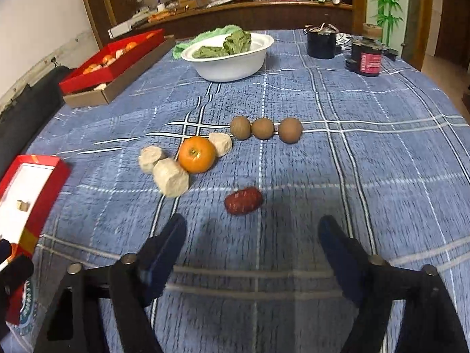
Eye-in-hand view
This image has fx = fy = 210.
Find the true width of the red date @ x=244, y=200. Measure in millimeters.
Around 18 millimeters across.

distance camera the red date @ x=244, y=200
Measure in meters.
The camera is 0.148 meters from the red date @ x=244, y=200.

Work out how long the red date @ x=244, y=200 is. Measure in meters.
About 0.029 meters, I think.

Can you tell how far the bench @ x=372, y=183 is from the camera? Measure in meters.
I'd estimate 0.158 meters.

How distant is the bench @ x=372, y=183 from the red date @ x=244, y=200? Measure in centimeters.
11.1 centimeters or so.

